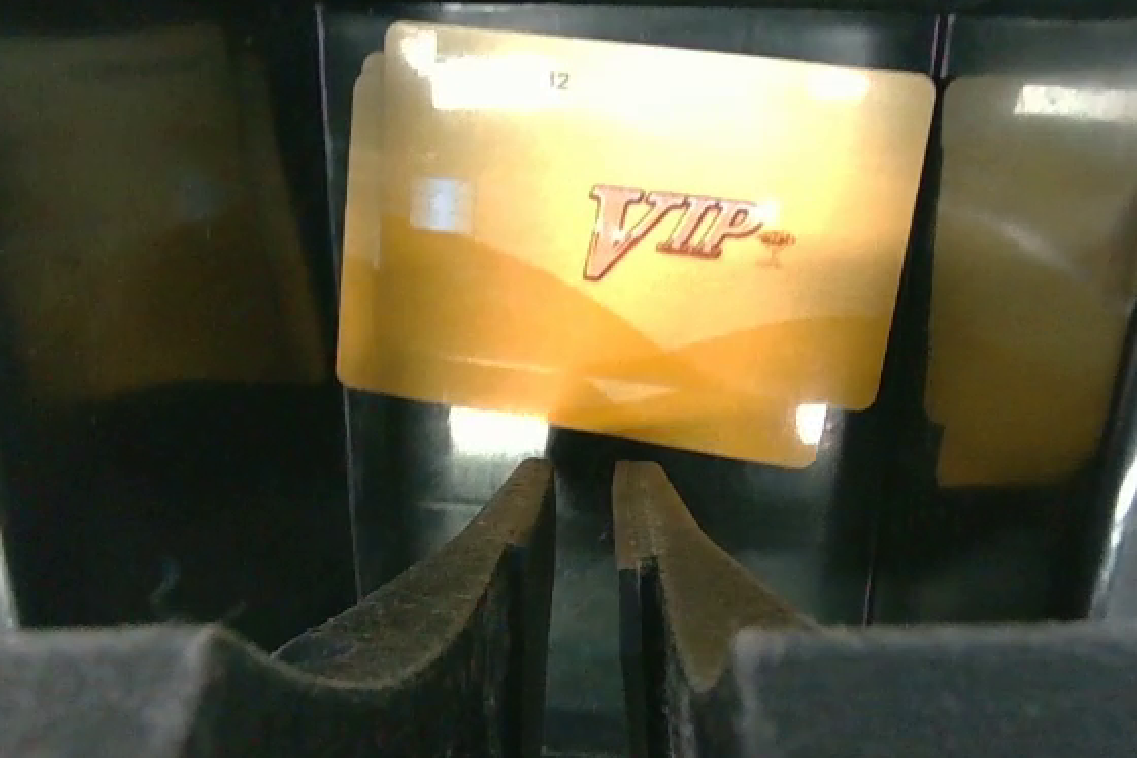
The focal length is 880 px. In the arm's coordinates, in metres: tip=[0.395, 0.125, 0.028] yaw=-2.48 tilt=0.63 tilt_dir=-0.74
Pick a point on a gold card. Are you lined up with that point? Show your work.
Gold card: pixel (624, 277)
Going straight down, the gripper lands at: (595, 458)
Error right in the image ≈ 0.006 m
Error up in the image ≈ 0.034 m
Image right, in the arm's axes = (cos(yaw), sin(yaw)) = (cos(-2.48), sin(-2.48)) = (-0.789, -0.614)
Image up, in the arm's axes = (-sin(yaw), cos(yaw)) = (0.614, -0.789)
Move = error right × image right + error up × image up = 0.006 × (-0.789, -0.614) + 0.034 × (0.614, -0.789) = (0.016, -0.031) m
Target = tip + move = (0.395, 0.125) + (0.016, -0.031) = (0.411, 0.094) m
Length of the move = √(0.016² + (-0.031)²) = 0.035 m
Lined up (within 0.02 m)? 0.035 ≥ 0.02, so no
